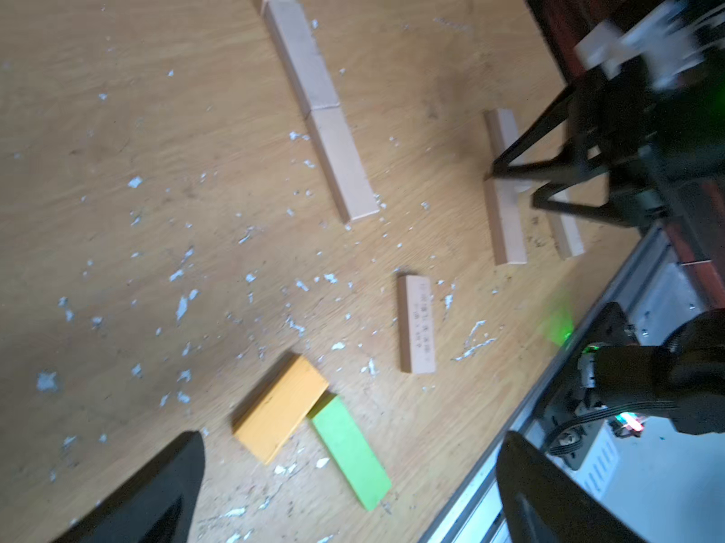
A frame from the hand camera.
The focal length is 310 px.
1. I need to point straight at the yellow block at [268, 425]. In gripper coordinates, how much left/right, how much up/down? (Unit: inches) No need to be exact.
Left: 2 inches; down: 3 inches.
